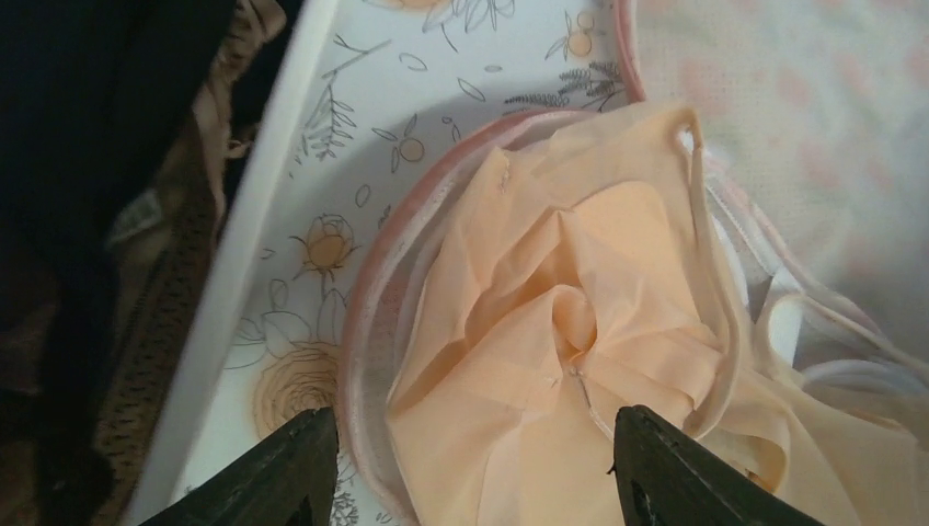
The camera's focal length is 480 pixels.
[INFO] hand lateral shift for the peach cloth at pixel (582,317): 3.4cm to the right
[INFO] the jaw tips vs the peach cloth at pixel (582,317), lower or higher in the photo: lower
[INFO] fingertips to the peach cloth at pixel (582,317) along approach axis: 5.6cm
